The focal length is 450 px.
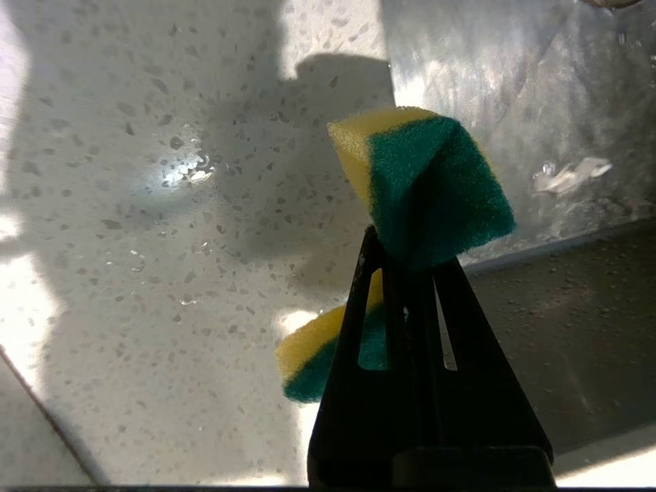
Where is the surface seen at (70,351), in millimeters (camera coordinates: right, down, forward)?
(-103, 43, 188)

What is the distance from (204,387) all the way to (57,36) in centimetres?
14.5

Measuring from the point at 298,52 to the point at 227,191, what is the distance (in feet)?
0.183

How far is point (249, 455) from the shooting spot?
0.228 m

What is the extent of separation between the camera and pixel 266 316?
0.644ft

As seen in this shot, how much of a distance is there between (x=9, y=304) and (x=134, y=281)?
0.044 meters

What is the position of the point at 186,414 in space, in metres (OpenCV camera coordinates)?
(-0.065, 0.078, 0.211)

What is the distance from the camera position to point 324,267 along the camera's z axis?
0.191 m

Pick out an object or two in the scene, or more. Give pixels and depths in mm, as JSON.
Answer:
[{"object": "yellow-and-green sponge", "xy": [428, 182], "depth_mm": 106}]

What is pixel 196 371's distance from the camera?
202mm

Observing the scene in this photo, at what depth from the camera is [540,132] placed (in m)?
0.390

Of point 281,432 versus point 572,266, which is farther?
point 572,266

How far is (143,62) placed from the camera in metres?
0.150

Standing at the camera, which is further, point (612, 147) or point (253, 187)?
point (612, 147)

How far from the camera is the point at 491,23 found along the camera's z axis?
35.5 cm

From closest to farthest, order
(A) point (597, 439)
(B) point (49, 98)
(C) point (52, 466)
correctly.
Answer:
(B) point (49, 98) → (C) point (52, 466) → (A) point (597, 439)

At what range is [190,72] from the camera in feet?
0.503

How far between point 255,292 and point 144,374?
6.1 centimetres
